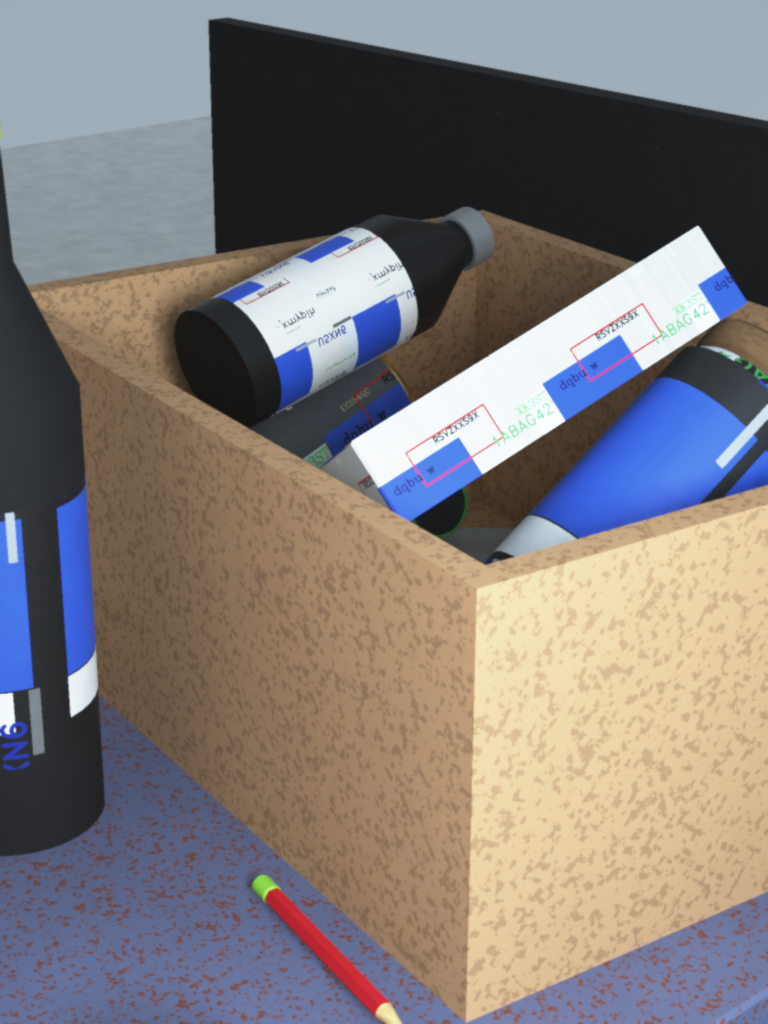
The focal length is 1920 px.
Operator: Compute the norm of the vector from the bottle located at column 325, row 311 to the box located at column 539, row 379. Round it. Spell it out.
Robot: Nineteen centimetres
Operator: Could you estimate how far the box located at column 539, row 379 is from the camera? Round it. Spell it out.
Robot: Seventy-four centimetres
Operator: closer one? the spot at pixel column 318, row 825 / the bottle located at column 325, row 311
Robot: The spot at pixel column 318, row 825
